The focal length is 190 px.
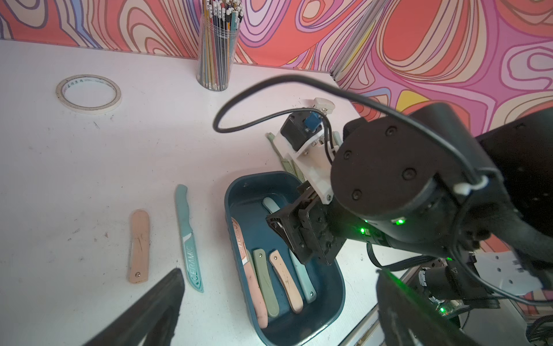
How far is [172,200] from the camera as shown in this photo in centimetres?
33.6

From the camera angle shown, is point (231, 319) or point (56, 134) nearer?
point (231, 319)

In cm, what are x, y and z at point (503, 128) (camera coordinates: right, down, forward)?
(11.7, -2.0, 10.0)

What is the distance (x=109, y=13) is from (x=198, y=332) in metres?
0.604

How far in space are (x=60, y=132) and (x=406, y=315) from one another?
489mm

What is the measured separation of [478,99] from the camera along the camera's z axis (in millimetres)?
540

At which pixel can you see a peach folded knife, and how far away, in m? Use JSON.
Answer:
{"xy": [138, 245], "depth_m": 0.283}

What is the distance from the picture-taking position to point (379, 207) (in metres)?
0.109

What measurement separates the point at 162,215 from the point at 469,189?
1.202ft

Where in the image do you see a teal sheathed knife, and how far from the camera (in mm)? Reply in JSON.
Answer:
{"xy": [189, 240], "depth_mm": 313}

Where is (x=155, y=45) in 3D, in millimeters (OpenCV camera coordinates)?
(-315, -301, 498)

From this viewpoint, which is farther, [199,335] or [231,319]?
[231,319]

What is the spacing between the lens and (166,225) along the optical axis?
0.314 metres

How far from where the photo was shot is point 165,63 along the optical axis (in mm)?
490

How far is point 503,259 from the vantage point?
0.325m

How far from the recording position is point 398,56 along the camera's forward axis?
0.682 meters

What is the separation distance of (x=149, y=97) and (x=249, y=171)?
0.266 meters

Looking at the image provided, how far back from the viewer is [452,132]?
0.321 ft

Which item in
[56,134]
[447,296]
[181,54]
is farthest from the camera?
[181,54]
